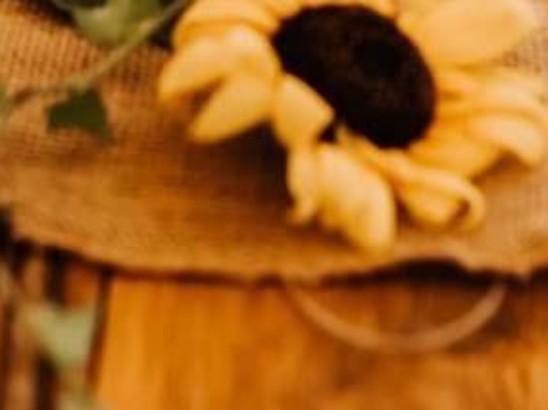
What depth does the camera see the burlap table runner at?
909 millimeters
